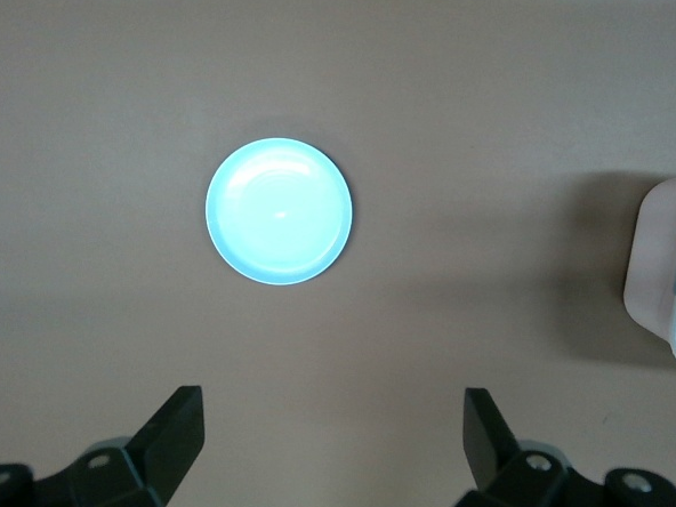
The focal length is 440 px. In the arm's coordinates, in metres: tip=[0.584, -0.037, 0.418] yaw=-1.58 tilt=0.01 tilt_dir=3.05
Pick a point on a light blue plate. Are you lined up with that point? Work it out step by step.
Light blue plate: pixel (278, 203)
Spot straight below the gripper: (353, 262)
Gap right in the image ≈ -0.096 m
Gap up in the image ≈ 0.079 m
Image right, in the arm's axes = (cos(yaw), sin(yaw)) = (cos(-1.58), sin(-1.58)) = (-0.009, -1.000)
Image up, in the arm's axes = (-sin(yaw), cos(yaw)) = (1.000, -0.009)
Move = gap right × image right + gap up × image up = -0.096 × (-0.009, -1.000) + 0.079 × (1.000, -0.009) = (0.080, 0.095) m
New position = tip + move = (0.584, -0.037) + (0.080, 0.095) = (0.664, 0.058) m
Distance to move = √(0.080² + 0.095²) = 0.124 m
Lined up (within 0.02 m)? 0.124 ≥ 0.02, so no
